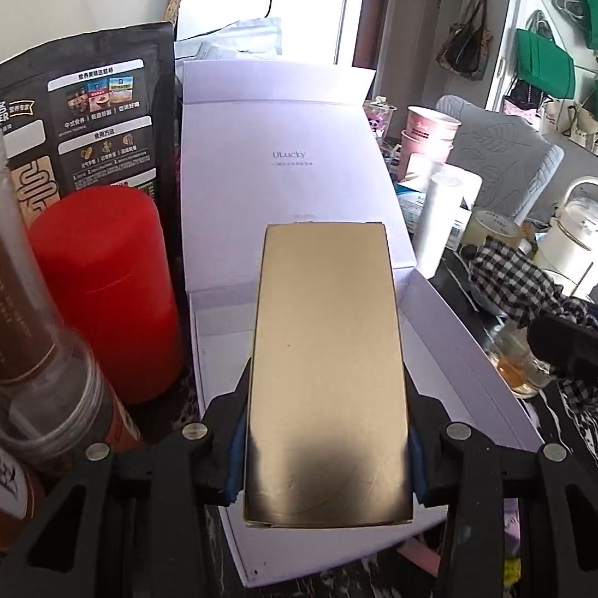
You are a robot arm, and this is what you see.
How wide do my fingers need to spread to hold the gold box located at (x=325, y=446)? 4.3 cm.
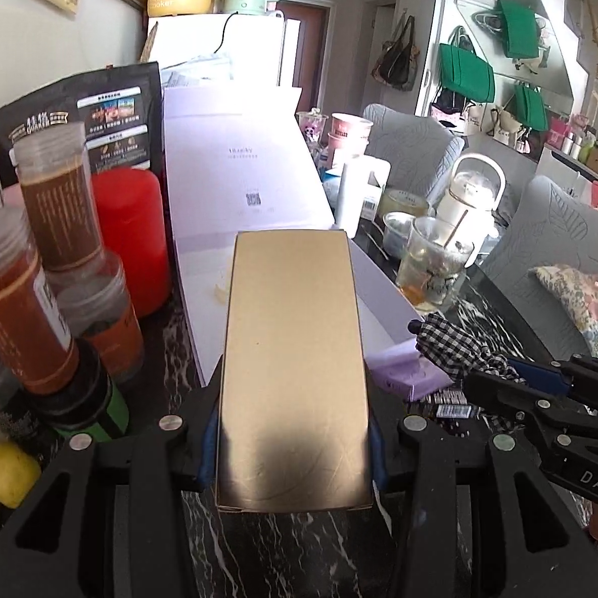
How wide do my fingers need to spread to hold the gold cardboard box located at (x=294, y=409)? 4.3 cm.
